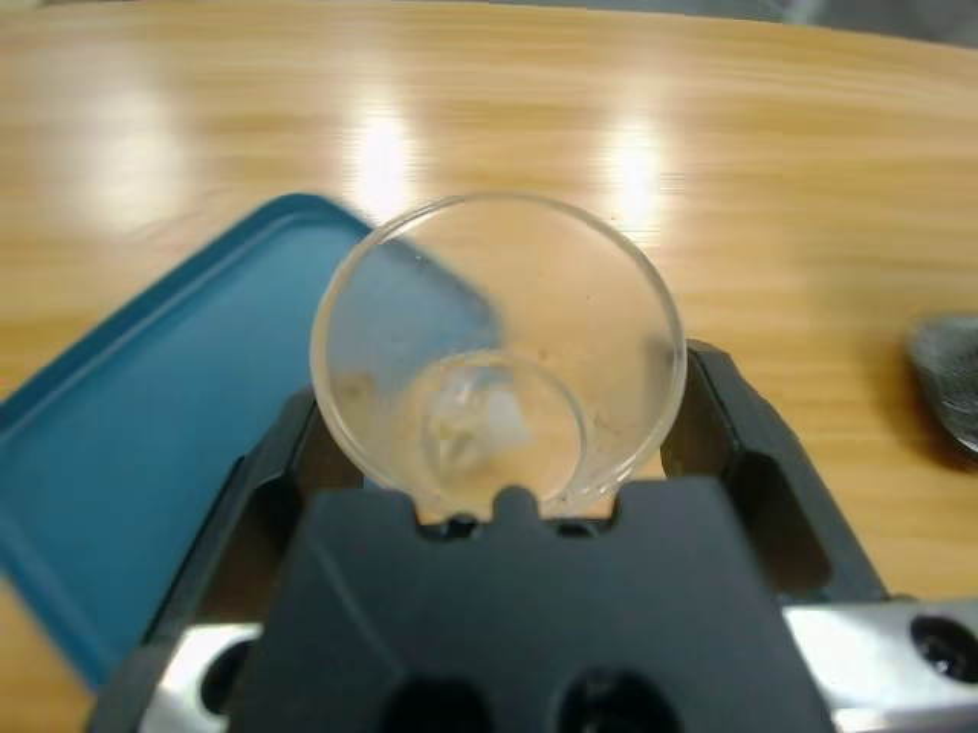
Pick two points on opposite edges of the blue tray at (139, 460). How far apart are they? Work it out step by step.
True span ≈ 23.0 cm
Edge pixels: (22, 593), (282, 199)
Span in the image = √((282 − 22)² + (593 − 199)²) = 472 px
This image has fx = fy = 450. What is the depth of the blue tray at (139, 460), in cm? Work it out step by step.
Distance = focal length × true span / span in the image = 450 × 23.0 / 472 = 21.9 cm
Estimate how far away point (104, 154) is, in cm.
29.1
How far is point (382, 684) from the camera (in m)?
0.041
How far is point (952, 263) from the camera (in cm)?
29.0
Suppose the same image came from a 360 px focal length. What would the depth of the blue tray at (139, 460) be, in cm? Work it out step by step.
Distance = focal length × true span / span in the image = 360 × 23.0 / 472 = 17.5 cm
